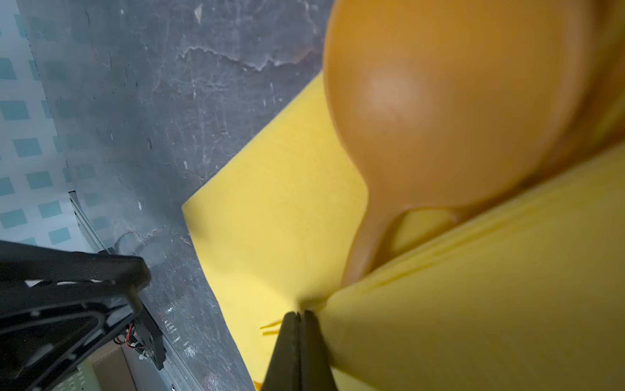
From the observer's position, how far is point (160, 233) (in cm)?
18.3

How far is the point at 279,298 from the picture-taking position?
0.339 ft

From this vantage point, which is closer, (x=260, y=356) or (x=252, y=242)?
(x=252, y=242)

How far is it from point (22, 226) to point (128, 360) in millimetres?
347

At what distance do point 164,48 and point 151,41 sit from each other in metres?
0.014

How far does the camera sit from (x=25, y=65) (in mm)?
373

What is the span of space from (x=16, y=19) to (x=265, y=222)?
58.3cm

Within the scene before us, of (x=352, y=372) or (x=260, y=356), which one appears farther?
(x=260, y=356)

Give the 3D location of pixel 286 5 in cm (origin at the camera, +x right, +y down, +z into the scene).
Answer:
(-0.7, -5.0, 6.6)

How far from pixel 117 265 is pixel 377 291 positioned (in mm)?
133

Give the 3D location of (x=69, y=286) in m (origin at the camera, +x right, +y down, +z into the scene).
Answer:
(-0.108, 0.038, 0.101)

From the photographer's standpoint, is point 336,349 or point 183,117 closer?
point 336,349

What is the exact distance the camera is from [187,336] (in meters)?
0.213

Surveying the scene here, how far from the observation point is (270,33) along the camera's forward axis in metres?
0.071

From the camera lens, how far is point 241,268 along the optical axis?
11.7cm

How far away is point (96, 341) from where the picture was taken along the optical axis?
10.9 cm

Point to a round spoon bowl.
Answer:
(446,98)

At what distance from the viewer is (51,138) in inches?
16.72
